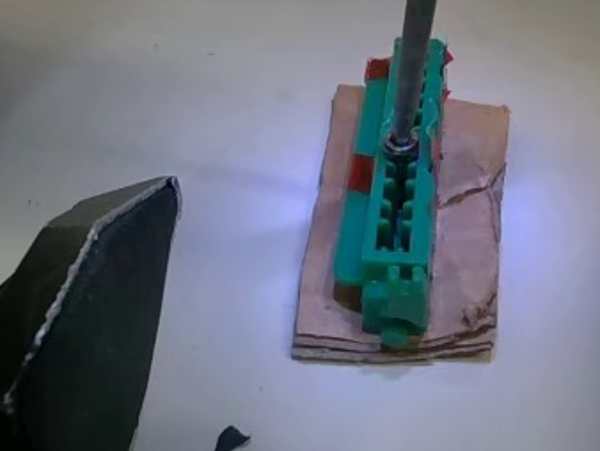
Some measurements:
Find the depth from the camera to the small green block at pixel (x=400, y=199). 3.6 inches
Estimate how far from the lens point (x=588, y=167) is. 4.4 inches
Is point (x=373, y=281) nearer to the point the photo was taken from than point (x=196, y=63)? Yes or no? yes
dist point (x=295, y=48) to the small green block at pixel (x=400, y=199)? 2.0 inches
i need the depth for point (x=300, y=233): 4.2 inches
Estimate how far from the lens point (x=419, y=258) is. 3.3 inches
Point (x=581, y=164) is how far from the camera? 4.4 inches
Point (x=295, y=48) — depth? 5.2 inches
